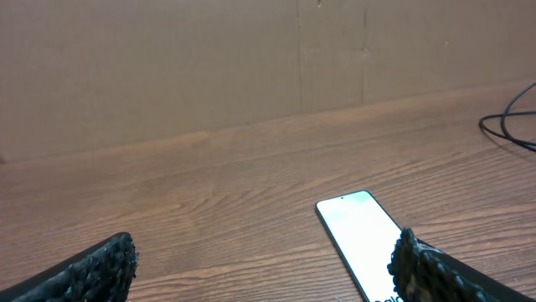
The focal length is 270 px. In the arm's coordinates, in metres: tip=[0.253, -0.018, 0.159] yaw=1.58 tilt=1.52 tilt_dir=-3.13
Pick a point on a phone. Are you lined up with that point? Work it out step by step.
Phone: at (363, 230)
Going straight down, the gripper lands: below the picture
Offset right in the picture ≈ 0.092 m
Offset up in the picture ≈ 0.157 m
Picture right, in the arm's axes = (cos(yaw), sin(yaw)) = (cos(1.58), sin(1.58)) = (-0.009, 1.000)
Picture up, in the arm's axes = (-sin(yaw), cos(yaw)) = (-1.000, -0.009)
Move = offset right × picture right + offset up × picture up = 0.092 × (-0.009, 1.000) + 0.157 × (-1.000, -0.009) = (-0.158, 0.091) m
Target = tip + move = (0.253, -0.018) + (-0.158, 0.091) = (0.095, 0.073) m
Distance to move = √((-0.158)² + 0.091²) = 0.182 m
Lined up (within 0.02 m)? 0.182 ≥ 0.02, so no
